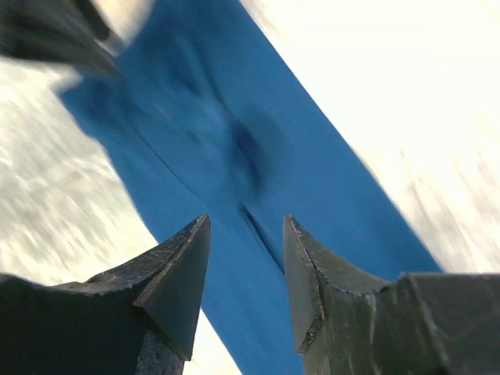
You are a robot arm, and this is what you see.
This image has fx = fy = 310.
the blue cloth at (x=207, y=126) lateral offset from jaws	left by 0.044 m
the blue cloth approach depth from the jaw tips	0.158 m
